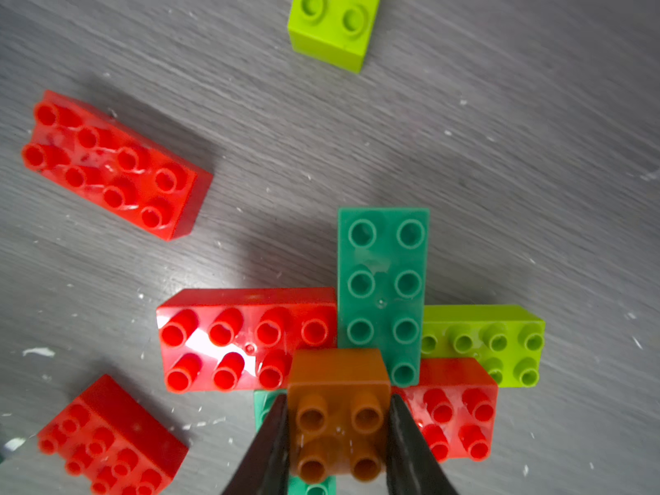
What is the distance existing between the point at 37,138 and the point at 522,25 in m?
0.214

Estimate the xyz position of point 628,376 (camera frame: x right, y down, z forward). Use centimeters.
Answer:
(17.4, 7.0, 15.4)

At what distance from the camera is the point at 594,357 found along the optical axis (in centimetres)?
15.2

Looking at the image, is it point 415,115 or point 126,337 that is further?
point 126,337

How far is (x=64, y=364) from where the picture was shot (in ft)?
0.524

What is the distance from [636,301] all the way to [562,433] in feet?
0.275

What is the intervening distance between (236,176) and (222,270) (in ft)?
0.149

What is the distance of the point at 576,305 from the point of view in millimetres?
146

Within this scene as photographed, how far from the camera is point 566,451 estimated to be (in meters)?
0.164

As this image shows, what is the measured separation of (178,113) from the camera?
5.26 inches

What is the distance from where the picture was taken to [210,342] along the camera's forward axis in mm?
111

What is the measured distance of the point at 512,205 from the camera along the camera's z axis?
137mm

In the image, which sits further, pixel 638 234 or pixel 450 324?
pixel 638 234

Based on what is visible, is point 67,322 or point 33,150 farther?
point 67,322

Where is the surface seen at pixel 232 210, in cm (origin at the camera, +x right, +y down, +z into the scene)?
(-4.9, -1.7, 14.1)

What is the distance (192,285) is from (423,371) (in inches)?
4.73

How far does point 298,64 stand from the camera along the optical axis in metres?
0.128
